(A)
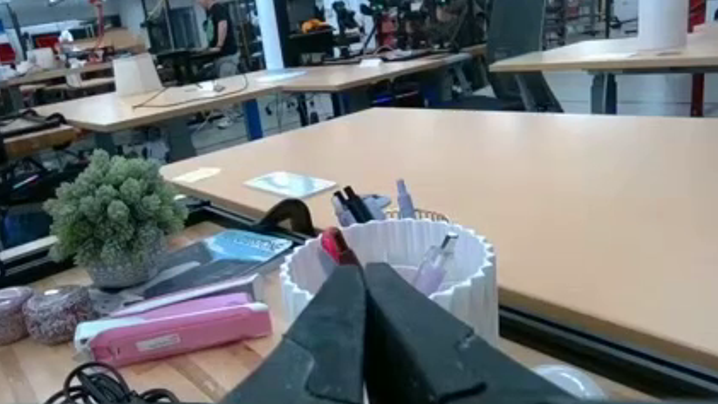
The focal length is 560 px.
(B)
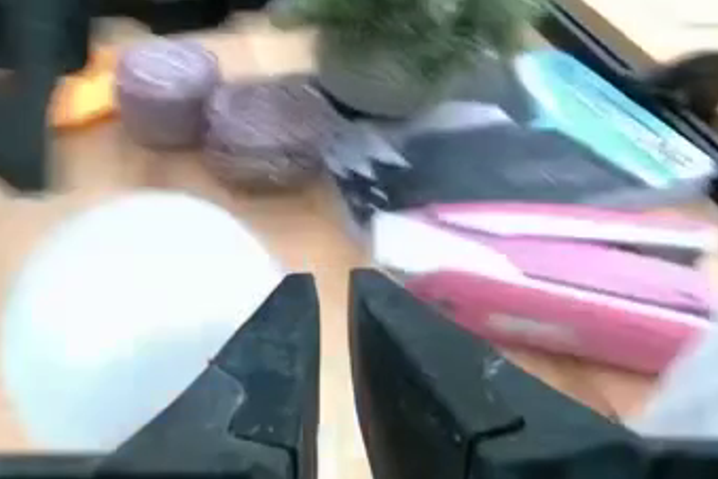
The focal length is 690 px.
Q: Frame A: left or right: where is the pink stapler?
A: left
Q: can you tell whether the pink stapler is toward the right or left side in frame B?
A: right
